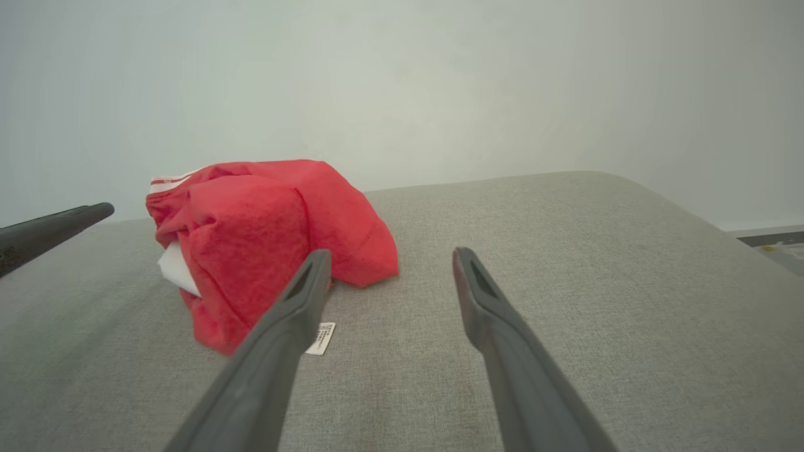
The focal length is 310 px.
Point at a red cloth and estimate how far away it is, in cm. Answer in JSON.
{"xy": [249, 214], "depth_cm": 17.5}
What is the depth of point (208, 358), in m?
0.210
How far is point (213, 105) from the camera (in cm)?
57.9
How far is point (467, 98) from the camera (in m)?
0.575
